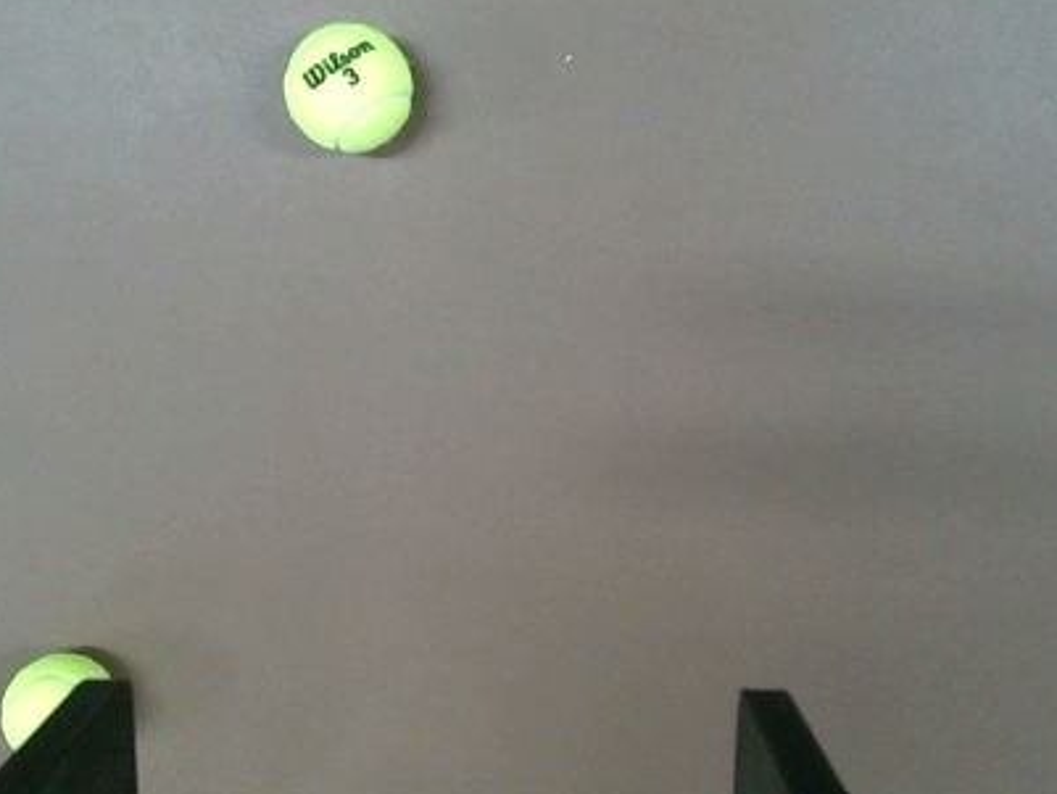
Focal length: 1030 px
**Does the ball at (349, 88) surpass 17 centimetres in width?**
No.

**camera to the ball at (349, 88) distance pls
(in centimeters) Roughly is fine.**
53 centimetres.

